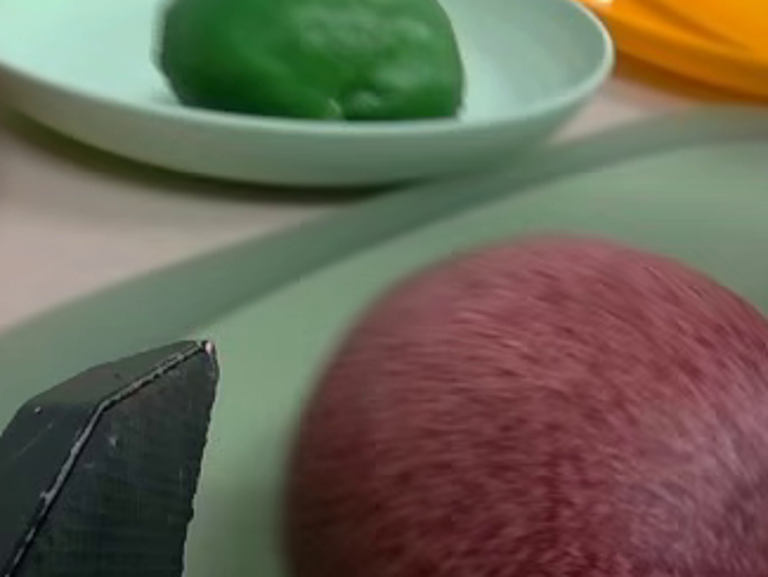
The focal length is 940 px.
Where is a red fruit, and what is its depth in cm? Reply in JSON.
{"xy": [589, 547], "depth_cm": 8.1}
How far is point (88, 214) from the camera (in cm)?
21.0
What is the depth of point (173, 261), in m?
0.196
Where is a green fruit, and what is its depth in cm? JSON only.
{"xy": [280, 31], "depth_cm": 22.0}
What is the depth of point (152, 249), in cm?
20.1
